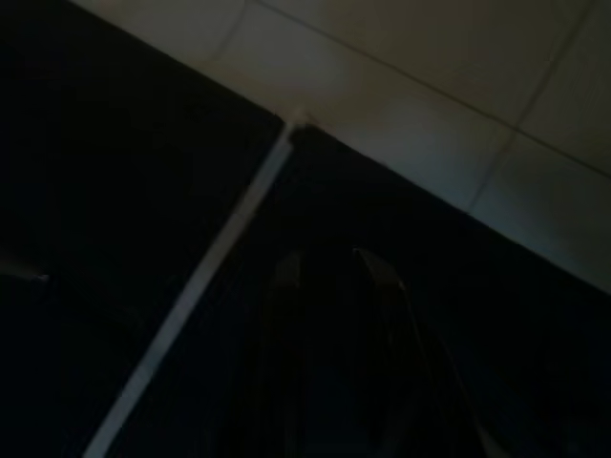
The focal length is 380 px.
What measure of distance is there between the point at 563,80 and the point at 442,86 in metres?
0.218

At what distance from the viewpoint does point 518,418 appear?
0.633 meters

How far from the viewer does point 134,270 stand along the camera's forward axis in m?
0.732

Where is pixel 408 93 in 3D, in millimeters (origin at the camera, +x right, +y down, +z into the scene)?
(194, -261, 719)

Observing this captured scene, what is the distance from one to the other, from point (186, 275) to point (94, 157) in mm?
314

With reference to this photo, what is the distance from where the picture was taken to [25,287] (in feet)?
2.446

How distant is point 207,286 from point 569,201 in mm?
670

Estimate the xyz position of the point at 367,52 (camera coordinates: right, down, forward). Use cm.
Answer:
(11.9, -34.9, 73.7)

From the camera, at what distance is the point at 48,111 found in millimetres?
792

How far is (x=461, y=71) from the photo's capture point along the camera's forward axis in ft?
2.342

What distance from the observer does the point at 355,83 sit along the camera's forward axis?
2.401 ft

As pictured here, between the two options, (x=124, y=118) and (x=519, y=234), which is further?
(x=124, y=118)

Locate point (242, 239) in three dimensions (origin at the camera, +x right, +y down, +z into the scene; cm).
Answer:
(-11.8, 1.4, 71.8)

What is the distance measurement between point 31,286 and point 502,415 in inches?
35.59

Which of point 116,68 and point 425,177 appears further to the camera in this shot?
point 116,68

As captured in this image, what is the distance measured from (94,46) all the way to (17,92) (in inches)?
7.53

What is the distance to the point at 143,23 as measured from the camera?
0.796m

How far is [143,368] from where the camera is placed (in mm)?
706

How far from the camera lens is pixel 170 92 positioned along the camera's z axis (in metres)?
0.770

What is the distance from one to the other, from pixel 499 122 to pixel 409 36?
9.41 inches

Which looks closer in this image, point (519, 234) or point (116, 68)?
point (519, 234)
